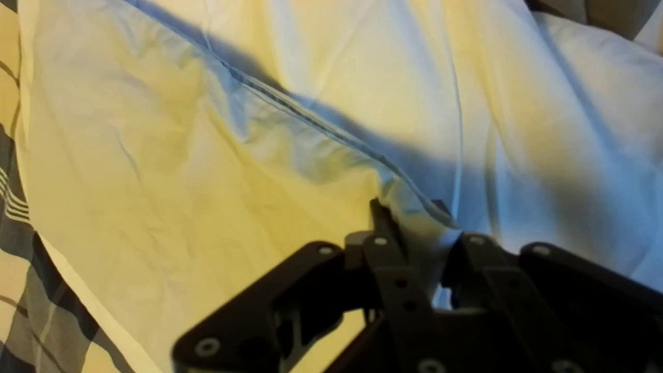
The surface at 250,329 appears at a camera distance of 9 cm.
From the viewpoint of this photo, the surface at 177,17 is 26 cm away.
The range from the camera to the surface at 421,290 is 9 cm.
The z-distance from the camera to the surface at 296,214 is 21 cm.
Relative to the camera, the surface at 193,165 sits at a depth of 24 cm.
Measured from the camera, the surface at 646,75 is 19 cm away.
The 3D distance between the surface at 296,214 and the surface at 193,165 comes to 8 cm.
